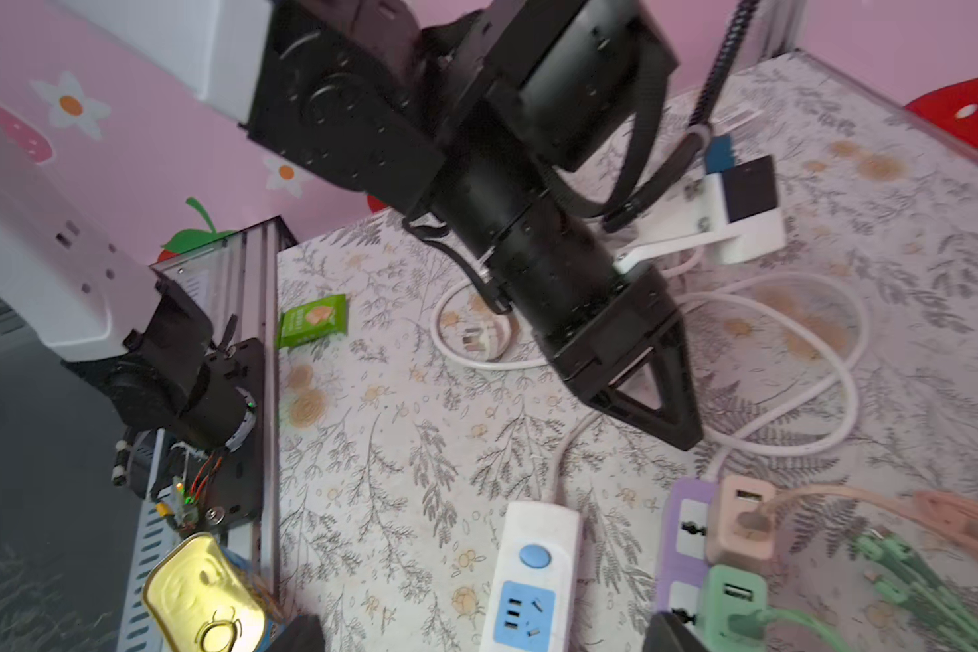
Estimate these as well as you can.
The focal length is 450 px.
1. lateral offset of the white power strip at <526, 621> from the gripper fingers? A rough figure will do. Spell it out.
right: three centimetres
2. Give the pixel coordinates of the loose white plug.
<478, 340>
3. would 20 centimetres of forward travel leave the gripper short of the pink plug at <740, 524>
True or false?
false
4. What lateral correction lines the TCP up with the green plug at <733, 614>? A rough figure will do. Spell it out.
right: twelve centimetres
